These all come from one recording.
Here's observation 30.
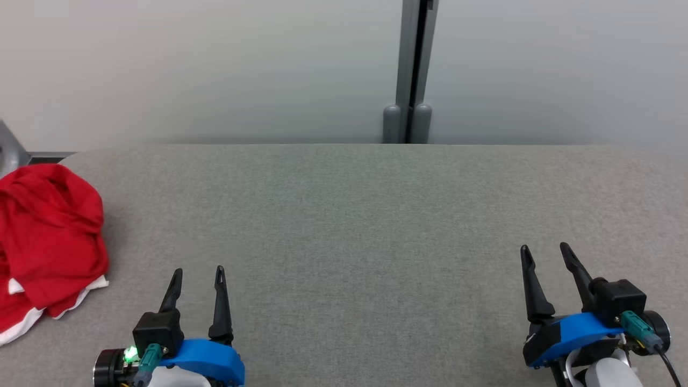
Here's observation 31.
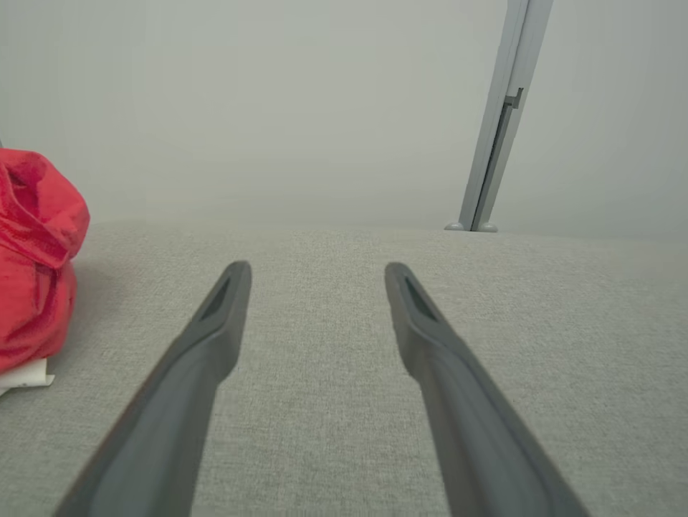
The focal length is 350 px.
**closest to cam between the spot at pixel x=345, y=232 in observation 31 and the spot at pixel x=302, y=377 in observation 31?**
spot at pixel x=302, y=377 in observation 31

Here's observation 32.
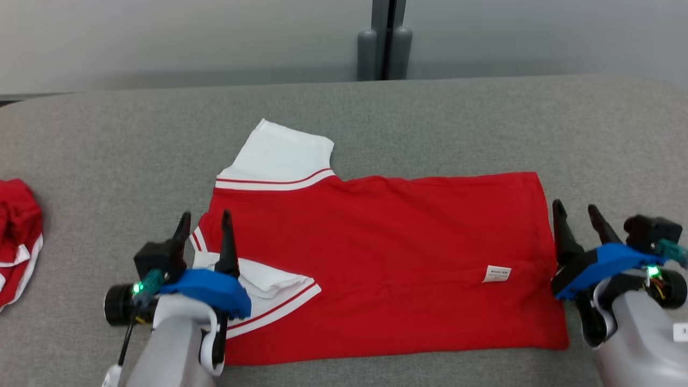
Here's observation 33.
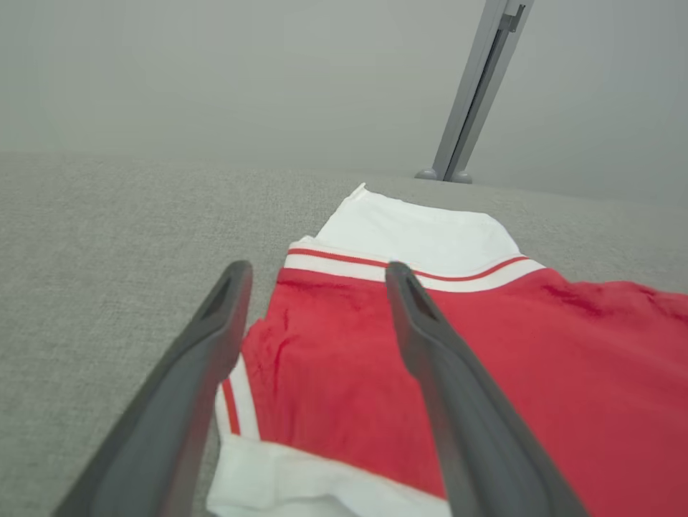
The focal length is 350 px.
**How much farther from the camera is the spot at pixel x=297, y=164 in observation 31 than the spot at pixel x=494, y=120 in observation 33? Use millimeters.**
92

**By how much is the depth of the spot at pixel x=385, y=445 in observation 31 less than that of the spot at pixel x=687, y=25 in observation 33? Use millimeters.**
308

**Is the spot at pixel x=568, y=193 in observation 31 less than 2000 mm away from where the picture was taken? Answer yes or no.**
yes

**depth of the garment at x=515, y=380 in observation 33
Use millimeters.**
174

